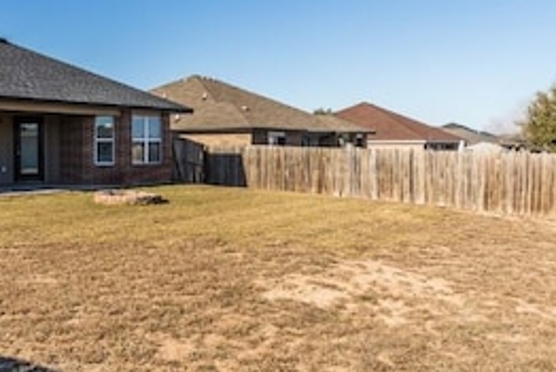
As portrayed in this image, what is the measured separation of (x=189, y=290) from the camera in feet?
23.1

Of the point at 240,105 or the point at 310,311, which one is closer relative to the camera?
the point at 310,311

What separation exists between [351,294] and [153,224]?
5463mm

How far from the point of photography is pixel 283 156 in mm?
21343

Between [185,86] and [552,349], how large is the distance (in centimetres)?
2865

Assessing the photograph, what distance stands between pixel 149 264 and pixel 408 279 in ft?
10.9

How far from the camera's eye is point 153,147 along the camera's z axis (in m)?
22.0

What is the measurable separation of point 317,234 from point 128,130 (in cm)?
1066

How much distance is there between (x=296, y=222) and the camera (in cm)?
1350

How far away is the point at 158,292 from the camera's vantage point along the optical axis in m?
6.82

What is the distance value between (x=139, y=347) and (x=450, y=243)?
25.8ft

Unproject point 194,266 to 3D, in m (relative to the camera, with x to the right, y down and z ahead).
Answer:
(-1.17, 1.08, 8.32)

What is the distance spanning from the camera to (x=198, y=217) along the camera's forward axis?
13.3m

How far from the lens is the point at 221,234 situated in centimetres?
1120

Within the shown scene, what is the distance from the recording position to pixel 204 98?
30.9m

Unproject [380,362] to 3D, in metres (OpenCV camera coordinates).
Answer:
(0.75, 1.38, 5.27)

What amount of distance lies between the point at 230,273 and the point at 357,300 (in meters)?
1.72

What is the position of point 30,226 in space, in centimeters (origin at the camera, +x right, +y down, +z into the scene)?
(-451, 76, 1065)

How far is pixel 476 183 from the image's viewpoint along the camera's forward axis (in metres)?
17.7
